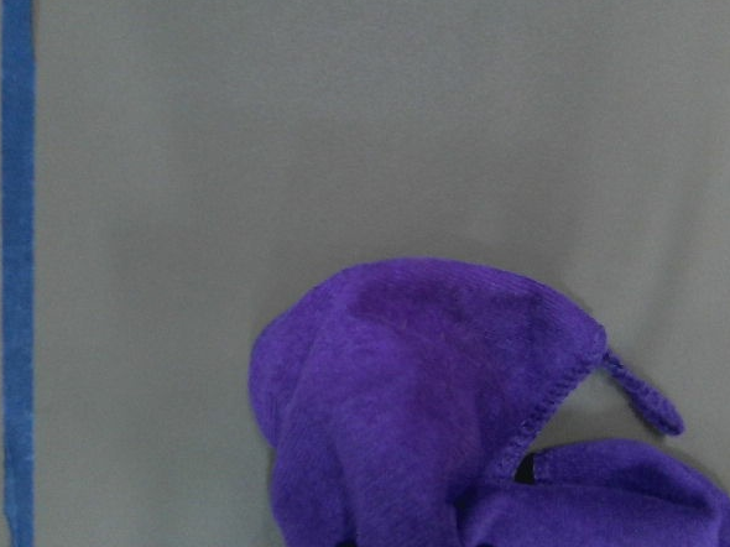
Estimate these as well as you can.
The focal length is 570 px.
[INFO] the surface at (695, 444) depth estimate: 19.7 cm
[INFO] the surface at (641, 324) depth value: 18.6 cm
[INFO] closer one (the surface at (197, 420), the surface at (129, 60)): the surface at (129, 60)
